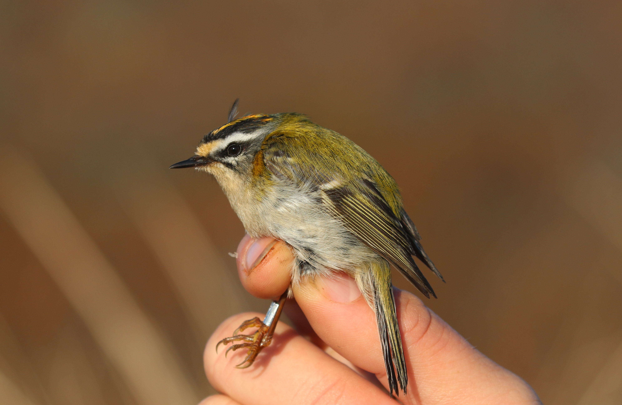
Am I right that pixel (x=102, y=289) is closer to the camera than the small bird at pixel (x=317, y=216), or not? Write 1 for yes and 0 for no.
0

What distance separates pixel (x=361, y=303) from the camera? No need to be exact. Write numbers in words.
one hundred thirty-seven millimetres

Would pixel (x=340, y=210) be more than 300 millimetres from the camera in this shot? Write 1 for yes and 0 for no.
0

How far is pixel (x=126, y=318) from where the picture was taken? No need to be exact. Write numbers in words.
one hundred fifty-two millimetres

